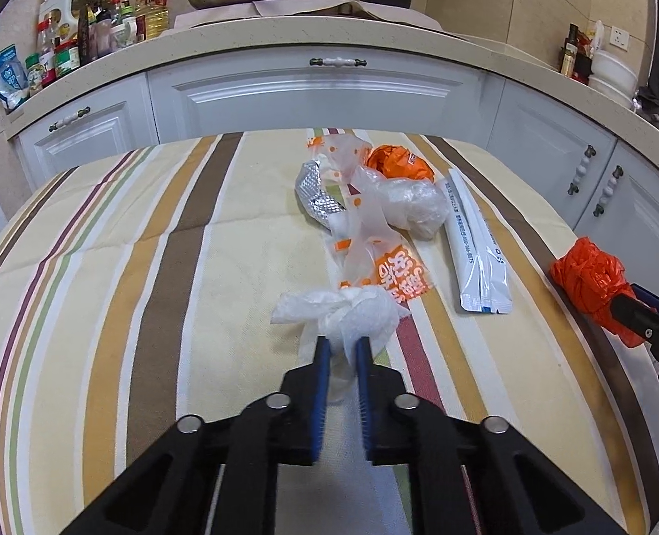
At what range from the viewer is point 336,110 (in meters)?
0.564

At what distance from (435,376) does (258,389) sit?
0.085 meters

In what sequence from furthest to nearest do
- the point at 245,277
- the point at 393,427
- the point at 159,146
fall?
1. the point at 159,146
2. the point at 245,277
3. the point at 393,427

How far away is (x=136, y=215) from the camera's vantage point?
21.7cm

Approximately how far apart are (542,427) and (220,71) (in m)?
0.659

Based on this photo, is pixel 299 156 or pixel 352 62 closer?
pixel 299 156

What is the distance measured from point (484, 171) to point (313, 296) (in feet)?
0.953

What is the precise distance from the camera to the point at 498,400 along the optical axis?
4.58 inches

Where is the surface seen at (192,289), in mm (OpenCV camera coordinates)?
(-83, 13, 162)

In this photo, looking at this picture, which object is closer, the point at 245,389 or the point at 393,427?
the point at 393,427

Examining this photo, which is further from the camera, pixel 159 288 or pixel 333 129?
pixel 333 129

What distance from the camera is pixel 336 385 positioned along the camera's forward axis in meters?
0.119

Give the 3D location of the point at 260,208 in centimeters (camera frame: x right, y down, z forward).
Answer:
(-5.5, -4.7, 22.1)

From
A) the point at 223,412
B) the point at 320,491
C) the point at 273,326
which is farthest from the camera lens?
the point at 273,326

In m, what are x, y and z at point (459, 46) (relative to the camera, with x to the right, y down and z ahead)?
(0.289, -0.516, 0.470)

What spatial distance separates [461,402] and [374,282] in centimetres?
7.7

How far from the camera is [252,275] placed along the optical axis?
171 millimetres

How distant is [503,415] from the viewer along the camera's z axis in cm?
11.0

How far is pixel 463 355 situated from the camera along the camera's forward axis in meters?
0.136

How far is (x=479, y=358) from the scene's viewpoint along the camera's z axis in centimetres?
13.4

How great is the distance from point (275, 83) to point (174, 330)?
53.6 centimetres

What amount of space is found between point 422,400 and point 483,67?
0.783 meters

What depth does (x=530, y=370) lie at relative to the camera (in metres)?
0.127
